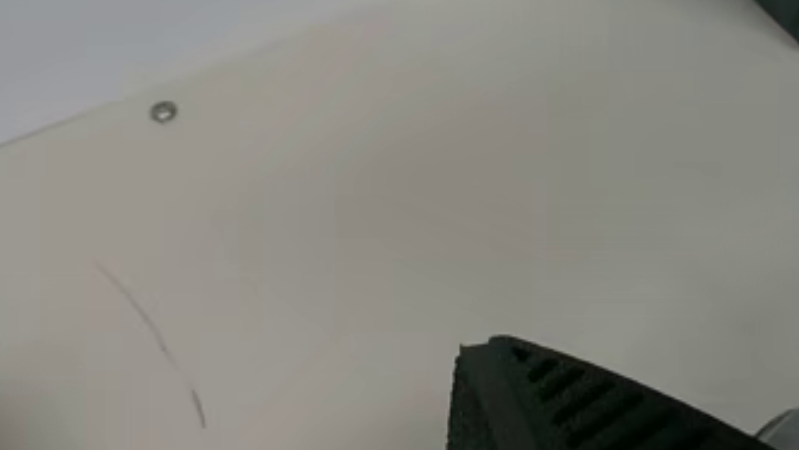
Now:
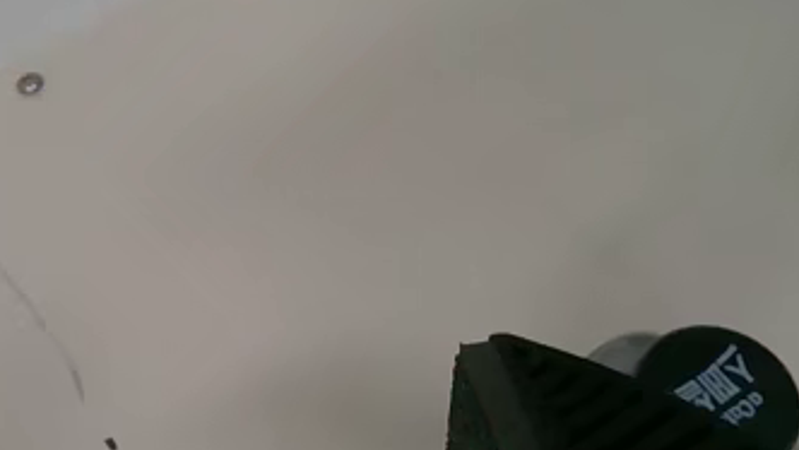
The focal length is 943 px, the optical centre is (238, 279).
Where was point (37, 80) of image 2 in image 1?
[170, 108]
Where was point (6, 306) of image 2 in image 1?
[129, 328]
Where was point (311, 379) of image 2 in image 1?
[438, 426]
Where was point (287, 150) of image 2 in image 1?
[420, 196]
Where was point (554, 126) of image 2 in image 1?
[694, 193]
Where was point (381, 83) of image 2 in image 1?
[517, 137]
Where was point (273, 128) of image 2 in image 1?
[406, 173]
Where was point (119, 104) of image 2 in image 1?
[252, 138]
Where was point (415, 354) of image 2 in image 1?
hidden
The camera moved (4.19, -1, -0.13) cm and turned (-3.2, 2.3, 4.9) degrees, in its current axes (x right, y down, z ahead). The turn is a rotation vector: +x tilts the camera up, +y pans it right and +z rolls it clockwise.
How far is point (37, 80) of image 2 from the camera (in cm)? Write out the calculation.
Match in image 1: (170, 108)
Lens distortion: small
Corrected for the turn = (170, 108) rotated by (3.2, -2.3, -4.9) degrees = (114, 60)
Shift in x = 114 − 37 = 77 px
Pixels from centre = 114 − 238 = -124 px
Depth = (focal length × move right − pixels from centre × move ahead) ÷ shift = (943 × 4.19 − (-124) × (-0.13)) ÷ 77 = (3951.17 − 16.12) ÷ 77 = 3935.05 ÷ 77 = 51.1 cm
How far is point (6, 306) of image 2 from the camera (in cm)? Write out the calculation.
Match in image 1: (129, 328)
Lens distortion: small
Corrected for the turn = (129, 328) rotated by (3.2, -2.3, -4.9) degrees = (93, 286)
Shift in x = 93 − 6 = 87 px
Pixels from centre = 93 − 238 = -145 px
Depth = (focal length × move right − pixels from centre × move ahead) ÷ shift = (943 × 4.19 − (-145) × (-0.13)) ÷ 87 = (3951.17 − 18.85) ÷ 87 = 3932.32 ÷ 87 = 45.2 cm
